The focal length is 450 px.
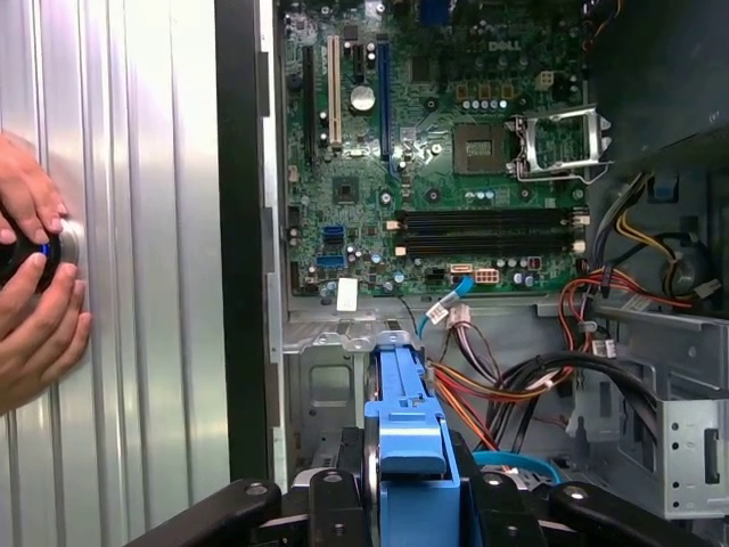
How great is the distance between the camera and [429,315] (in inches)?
12.83

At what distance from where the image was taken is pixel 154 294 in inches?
15.42

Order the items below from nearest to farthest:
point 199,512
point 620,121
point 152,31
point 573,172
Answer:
point 199,512, point 620,121, point 573,172, point 152,31

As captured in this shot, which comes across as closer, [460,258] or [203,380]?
[460,258]

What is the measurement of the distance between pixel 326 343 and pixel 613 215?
0.864ft

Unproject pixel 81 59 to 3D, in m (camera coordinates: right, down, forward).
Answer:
(-0.246, -0.191, 0.387)

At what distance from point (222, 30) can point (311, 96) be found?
15.8 cm

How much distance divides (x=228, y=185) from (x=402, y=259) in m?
0.18

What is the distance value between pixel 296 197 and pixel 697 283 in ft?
1.12

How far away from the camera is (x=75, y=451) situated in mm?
393

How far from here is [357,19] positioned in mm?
370

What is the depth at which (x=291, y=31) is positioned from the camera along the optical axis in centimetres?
36.7

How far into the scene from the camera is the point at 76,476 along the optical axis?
1.292 feet

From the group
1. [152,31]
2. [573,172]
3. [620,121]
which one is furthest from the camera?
[152,31]

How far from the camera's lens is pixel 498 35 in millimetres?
366

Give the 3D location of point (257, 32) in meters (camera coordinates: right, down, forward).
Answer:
(-0.051, -0.119, 0.216)

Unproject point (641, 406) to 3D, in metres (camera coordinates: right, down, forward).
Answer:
(0.170, 0.077, 0.273)

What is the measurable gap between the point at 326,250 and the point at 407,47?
0.18 metres

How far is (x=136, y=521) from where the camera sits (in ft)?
1.30

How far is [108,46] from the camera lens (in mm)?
386

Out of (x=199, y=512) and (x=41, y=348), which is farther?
(x=41, y=348)

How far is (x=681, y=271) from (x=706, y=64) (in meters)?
0.19
